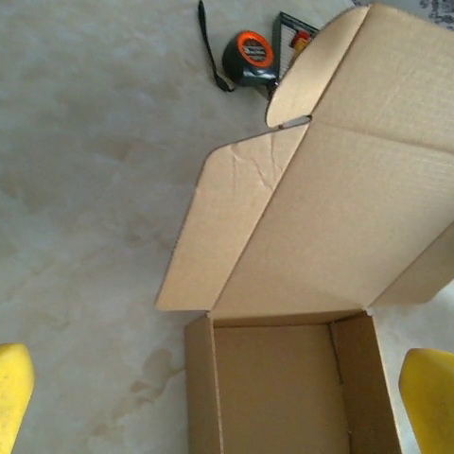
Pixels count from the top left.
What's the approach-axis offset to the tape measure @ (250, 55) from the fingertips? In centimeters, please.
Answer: It's 37.3 centimeters.
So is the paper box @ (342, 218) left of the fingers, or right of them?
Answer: Should be right.
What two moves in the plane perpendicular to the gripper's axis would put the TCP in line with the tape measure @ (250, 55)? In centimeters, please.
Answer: You'd move 3.6 centimeters to the right and 6.6 centimeters up.
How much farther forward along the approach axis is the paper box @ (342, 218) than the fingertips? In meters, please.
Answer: The paper box @ (342, 218) is 0.134 meters ahead.
